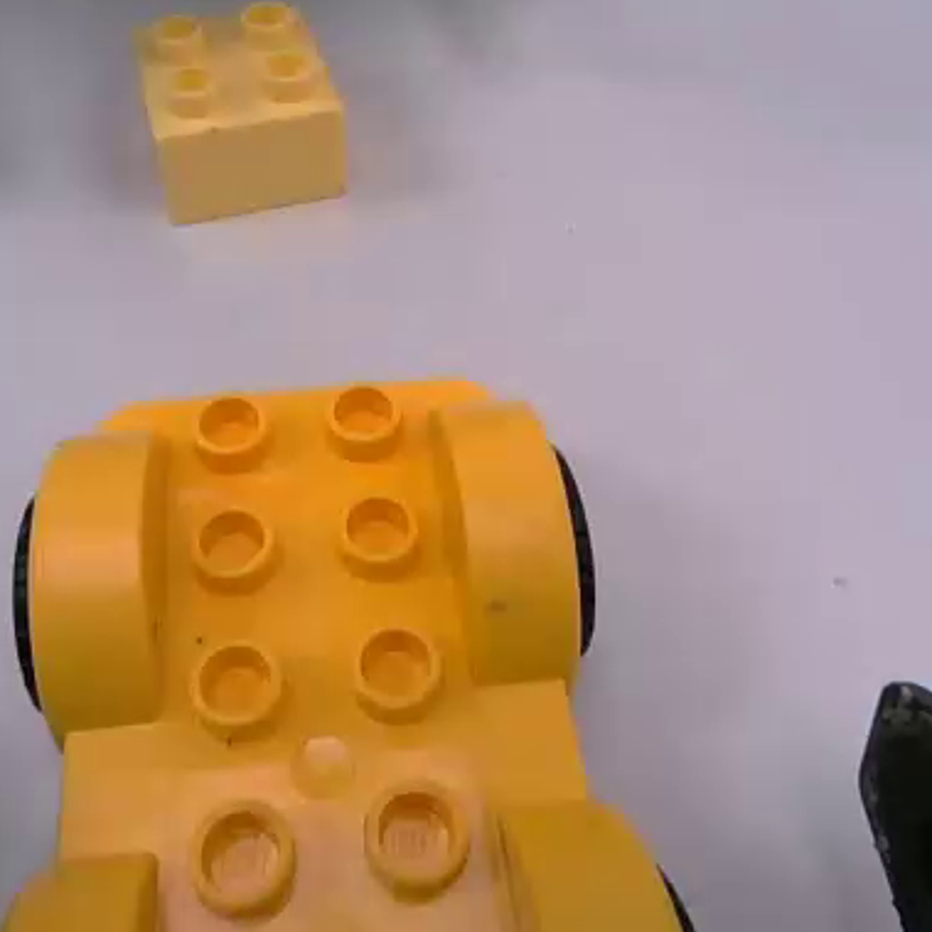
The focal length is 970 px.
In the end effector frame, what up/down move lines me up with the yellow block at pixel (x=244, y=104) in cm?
The end-effector-frame vertical offset from the gripper line to the yellow block at pixel (x=244, y=104) comes out to 4.4 cm up.
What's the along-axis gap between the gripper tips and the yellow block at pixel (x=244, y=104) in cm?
Counting only the direction the gripper points, the yellow block at pixel (x=244, y=104) is ahead of the jaw tips by 10.5 cm.
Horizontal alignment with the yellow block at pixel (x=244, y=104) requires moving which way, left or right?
To center on the yellow block at pixel (x=244, y=104), the arm must translate left.
